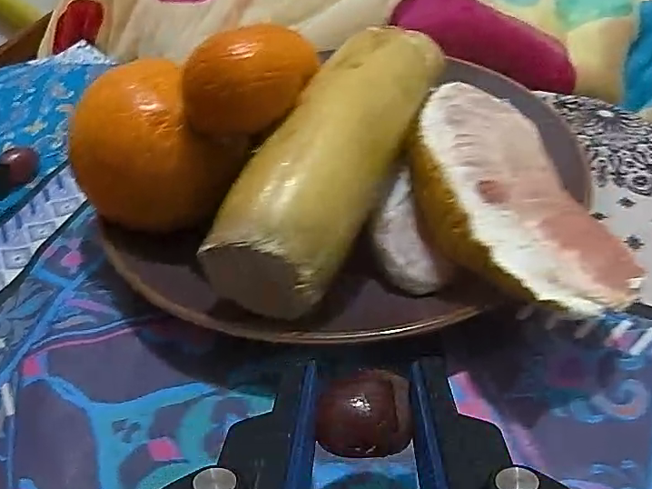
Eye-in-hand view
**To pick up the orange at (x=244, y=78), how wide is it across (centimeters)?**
4.2 centimeters

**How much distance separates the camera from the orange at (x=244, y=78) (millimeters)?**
156 millimeters

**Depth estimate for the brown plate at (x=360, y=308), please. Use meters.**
0.168 meters

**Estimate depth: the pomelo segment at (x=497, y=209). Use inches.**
6.0 inches

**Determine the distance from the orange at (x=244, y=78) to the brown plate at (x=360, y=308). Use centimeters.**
7.6 centimeters

